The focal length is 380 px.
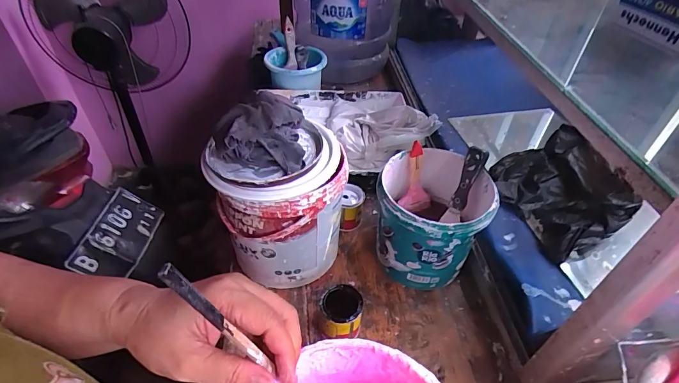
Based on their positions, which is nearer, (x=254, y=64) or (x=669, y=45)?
(x=669, y=45)

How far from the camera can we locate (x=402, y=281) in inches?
23.42

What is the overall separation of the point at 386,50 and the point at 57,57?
3.352ft

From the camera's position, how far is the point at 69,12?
3.361 feet

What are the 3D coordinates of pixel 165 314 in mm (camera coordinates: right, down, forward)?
(-119, 84, 260)

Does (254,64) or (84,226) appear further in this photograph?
(254,64)

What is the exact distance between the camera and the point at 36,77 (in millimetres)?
1243

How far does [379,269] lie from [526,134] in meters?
0.784

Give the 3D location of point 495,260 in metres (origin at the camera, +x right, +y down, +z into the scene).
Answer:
(0.232, 0.103, 0.567)

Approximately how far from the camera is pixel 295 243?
1.712 ft

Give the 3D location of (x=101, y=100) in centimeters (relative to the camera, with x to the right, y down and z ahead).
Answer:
(-79.8, -30.4, 128.0)

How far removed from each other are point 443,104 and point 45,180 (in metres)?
0.841

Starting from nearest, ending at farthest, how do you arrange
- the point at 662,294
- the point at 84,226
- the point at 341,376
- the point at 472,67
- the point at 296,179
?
the point at 662,294 → the point at 341,376 → the point at 296,179 → the point at 84,226 → the point at 472,67

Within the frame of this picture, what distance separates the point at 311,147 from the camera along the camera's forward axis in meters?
0.514

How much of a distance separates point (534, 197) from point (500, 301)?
0.215 meters

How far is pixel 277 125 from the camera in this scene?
47.1cm

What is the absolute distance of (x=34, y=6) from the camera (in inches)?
43.54

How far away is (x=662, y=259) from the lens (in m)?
0.289

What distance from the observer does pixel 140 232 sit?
818 mm

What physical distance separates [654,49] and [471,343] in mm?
470

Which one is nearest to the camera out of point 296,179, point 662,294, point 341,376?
point 662,294

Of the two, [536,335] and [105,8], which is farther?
[105,8]

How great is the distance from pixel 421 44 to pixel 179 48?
30.41 inches
